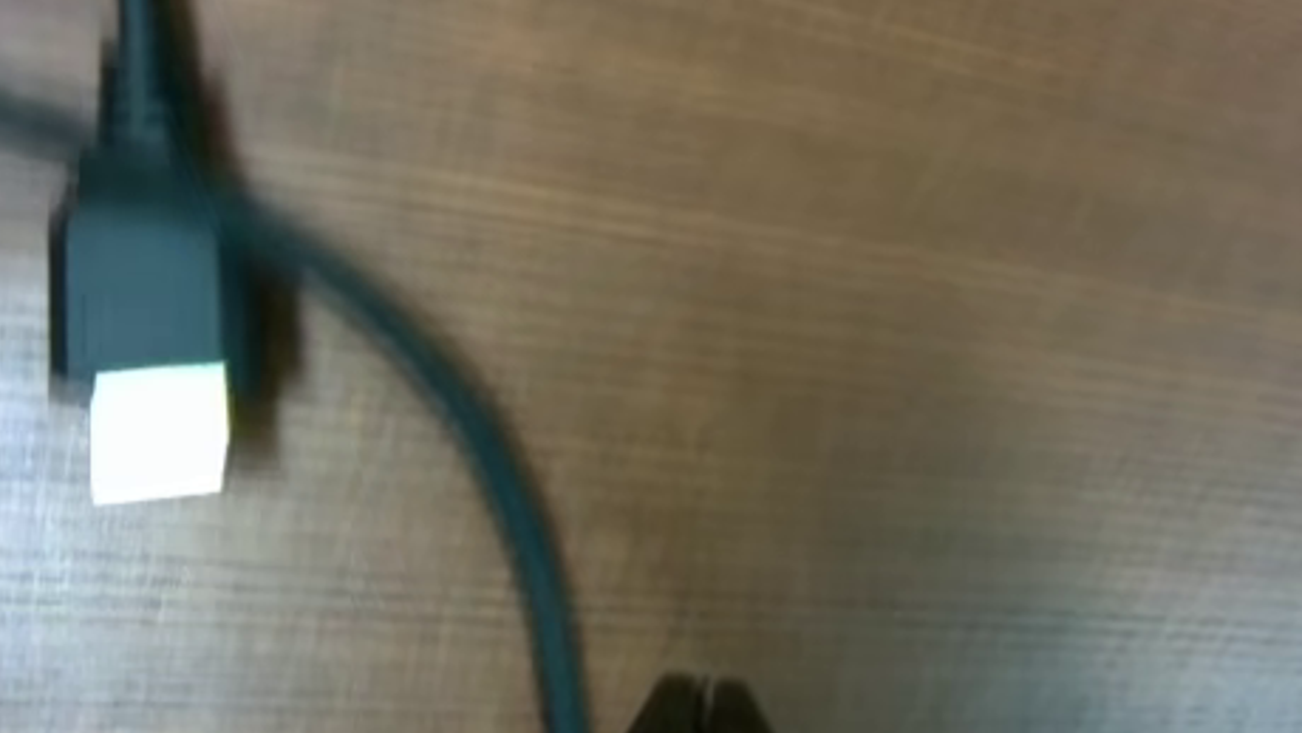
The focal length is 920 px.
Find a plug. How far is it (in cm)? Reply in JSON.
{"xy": [157, 355], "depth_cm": 10.5}
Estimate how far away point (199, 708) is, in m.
0.110
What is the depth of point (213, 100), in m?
0.119
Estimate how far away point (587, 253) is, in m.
0.131
